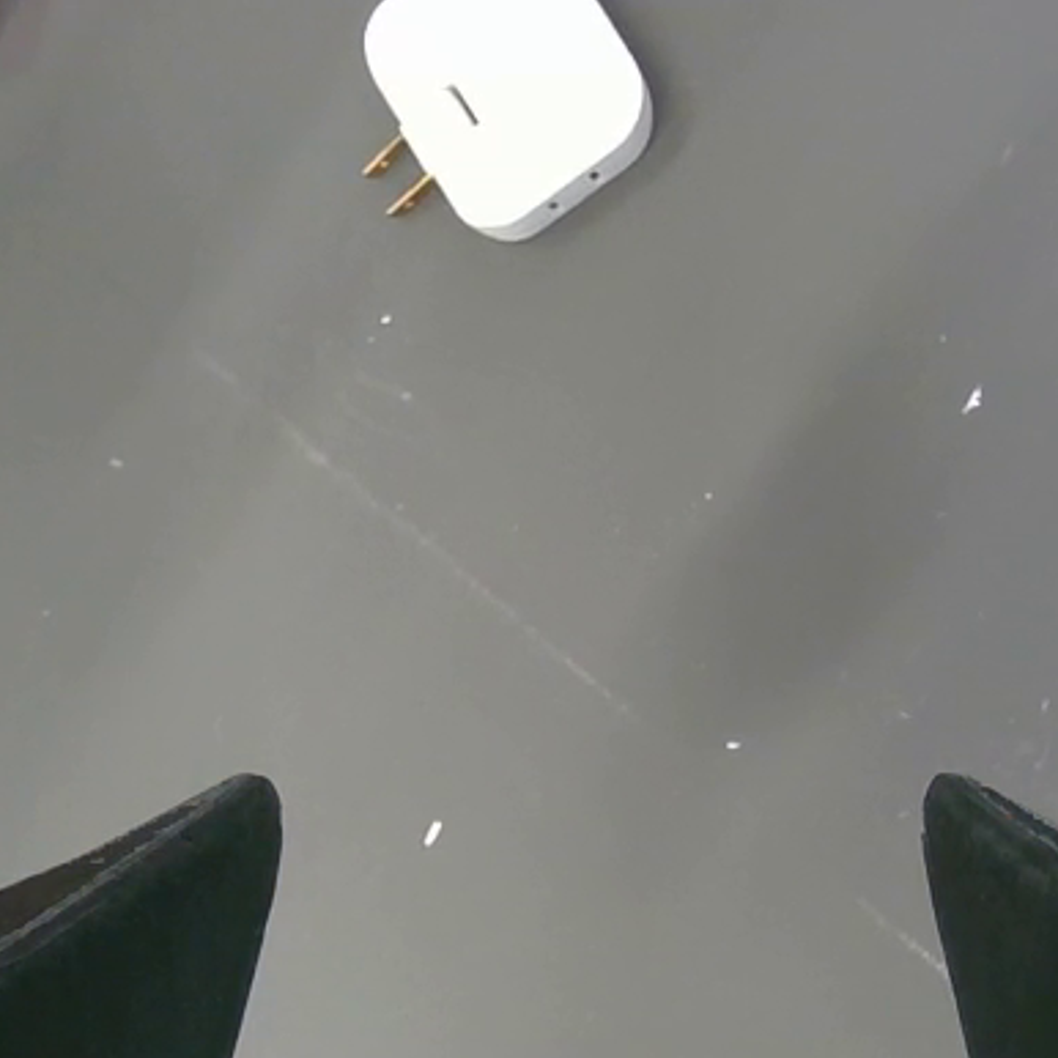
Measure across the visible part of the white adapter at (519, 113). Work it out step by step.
True size: about 6.5 cm
Endpoints: (396, 113), (650, 113)
Size in pixels = 650 - 396 = 254 px
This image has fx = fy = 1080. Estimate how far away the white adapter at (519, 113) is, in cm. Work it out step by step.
Distance from the camera = focal length * true size / size in pixels = 1080 * 6.5 / 254 = 27.6 cm
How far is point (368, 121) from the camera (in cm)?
28.5
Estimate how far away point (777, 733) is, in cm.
28.5
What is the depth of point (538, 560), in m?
0.292
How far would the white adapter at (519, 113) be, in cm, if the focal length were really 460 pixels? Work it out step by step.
Distance from the camera = focal length * true size / size in pixels = 460 * 6.5 / 254 = 11.8 cm
